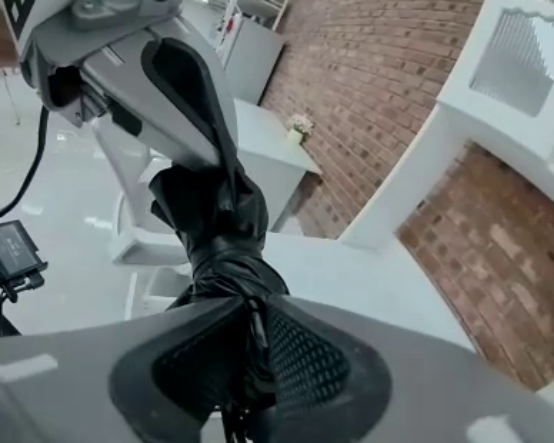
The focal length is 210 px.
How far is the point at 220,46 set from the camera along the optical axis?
1.919m

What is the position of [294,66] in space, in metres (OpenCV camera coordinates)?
(0.188, -1.433, 1.697)

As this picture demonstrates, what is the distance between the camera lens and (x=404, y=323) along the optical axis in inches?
22.60

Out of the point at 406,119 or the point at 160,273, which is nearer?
the point at 406,119

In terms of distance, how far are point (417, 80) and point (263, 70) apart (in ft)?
5.812

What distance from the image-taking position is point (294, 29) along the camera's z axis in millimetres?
1744

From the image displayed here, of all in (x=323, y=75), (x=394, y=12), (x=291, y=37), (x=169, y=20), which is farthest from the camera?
(x=291, y=37)

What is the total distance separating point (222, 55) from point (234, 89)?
1.334 ft

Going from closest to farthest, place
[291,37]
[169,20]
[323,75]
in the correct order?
[169,20] → [323,75] → [291,37]

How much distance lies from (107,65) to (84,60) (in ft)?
0.040

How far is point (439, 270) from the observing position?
0.684 m

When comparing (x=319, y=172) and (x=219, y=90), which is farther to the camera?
(x=319, y=172)

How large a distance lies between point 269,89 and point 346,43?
1198 millimetres

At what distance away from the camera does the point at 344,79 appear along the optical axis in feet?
3.766

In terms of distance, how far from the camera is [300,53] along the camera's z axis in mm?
1624

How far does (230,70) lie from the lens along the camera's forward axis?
1.868 metres

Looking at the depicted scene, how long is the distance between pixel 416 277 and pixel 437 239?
0.166 m

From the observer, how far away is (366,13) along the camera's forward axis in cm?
95.5

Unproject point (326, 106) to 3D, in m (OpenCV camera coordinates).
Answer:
(0.341, -0.761, 1.300)

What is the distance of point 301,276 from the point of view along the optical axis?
0.553 meters

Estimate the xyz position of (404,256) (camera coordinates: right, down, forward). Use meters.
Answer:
(0.463, 0.135, 0.731)

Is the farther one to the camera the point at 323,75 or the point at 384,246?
the point at 323,75

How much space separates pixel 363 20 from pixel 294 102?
826mm
